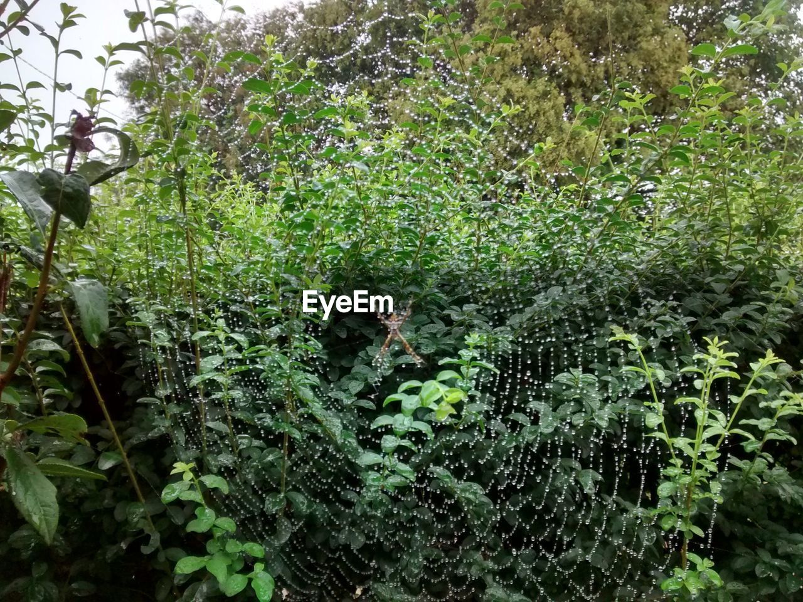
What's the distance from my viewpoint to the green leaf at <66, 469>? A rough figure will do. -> Approx. 18 inches
